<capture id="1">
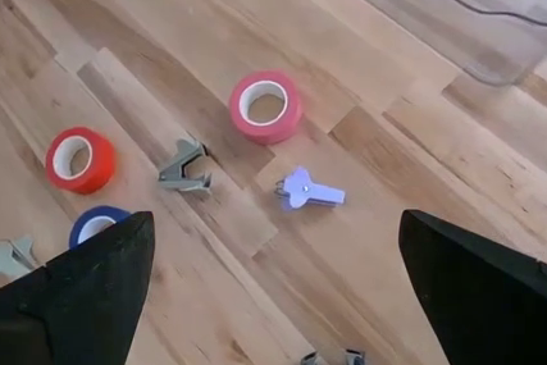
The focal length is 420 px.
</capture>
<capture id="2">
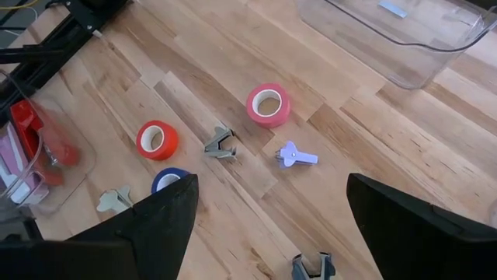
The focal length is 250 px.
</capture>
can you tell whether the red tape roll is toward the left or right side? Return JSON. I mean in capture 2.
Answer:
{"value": "left"}
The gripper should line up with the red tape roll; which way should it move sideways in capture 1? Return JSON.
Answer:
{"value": "left"}
